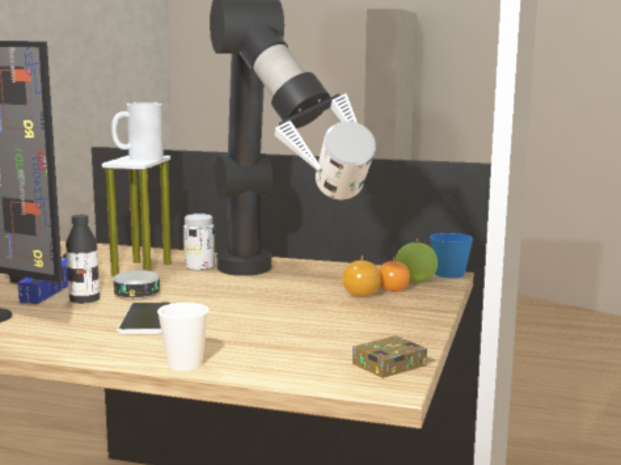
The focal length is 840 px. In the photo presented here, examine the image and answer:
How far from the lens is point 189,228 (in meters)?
1.726

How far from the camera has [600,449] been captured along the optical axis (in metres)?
2.489

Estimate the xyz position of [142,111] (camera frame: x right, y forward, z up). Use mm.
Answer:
(-333, 1673, 238)

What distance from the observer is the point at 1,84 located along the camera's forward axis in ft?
4.072

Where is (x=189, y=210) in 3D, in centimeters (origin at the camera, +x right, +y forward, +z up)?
(-31.3, 217.5, 5.7)

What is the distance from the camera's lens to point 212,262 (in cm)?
175.6

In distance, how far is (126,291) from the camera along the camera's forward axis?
1.538 meters

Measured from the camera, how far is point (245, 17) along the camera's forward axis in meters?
1.286

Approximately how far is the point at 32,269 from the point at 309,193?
0.909m

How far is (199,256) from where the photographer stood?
173.3 centimetres

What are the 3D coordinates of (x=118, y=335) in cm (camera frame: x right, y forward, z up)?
(-30.8, 134.9, -16.6)

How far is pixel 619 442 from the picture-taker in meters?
2.540

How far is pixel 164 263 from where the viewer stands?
5.886 feet
